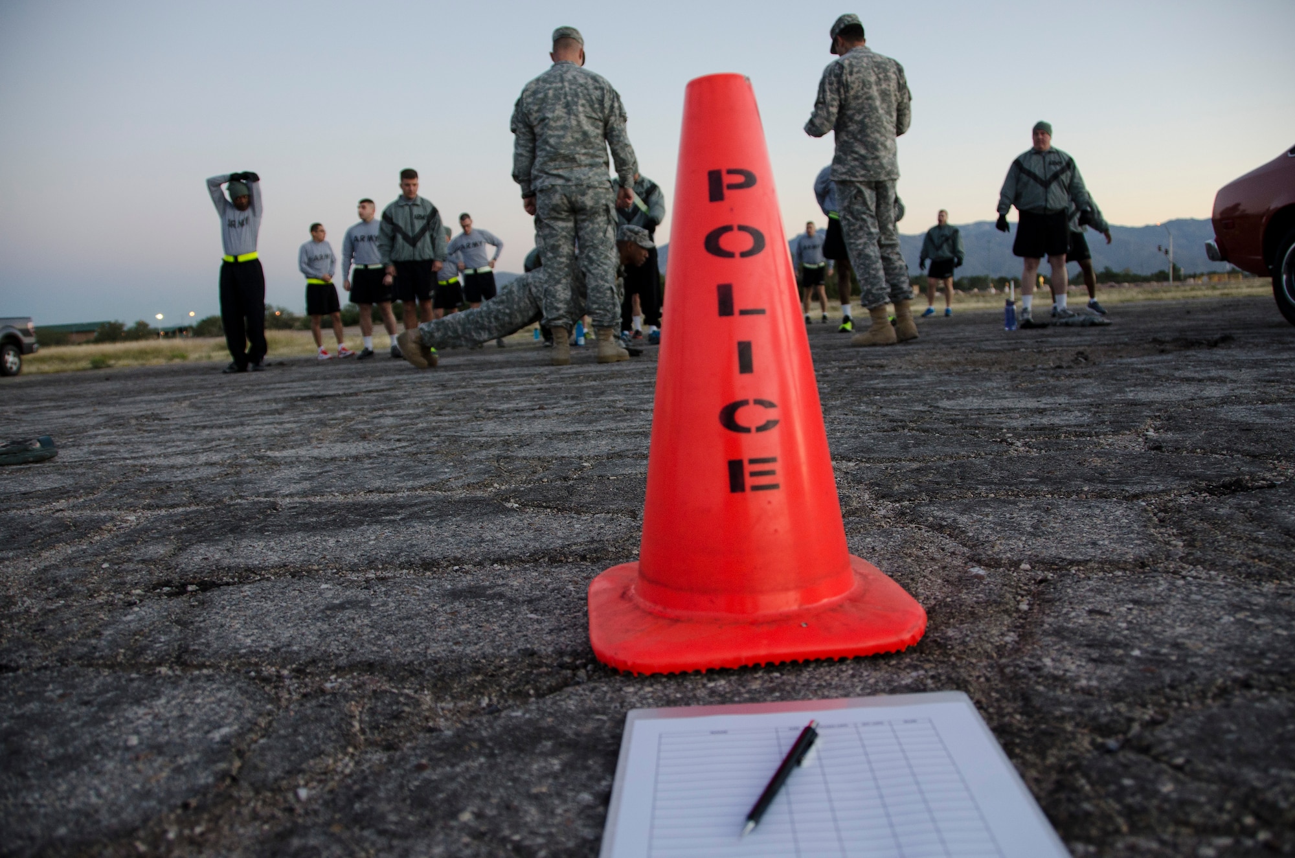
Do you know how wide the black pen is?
about 0.9 cm
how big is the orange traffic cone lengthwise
about 50.0 cm
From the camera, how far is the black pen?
about 69.0 cm
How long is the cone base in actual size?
about 27.0 cm
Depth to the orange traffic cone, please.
about 87.8 cm
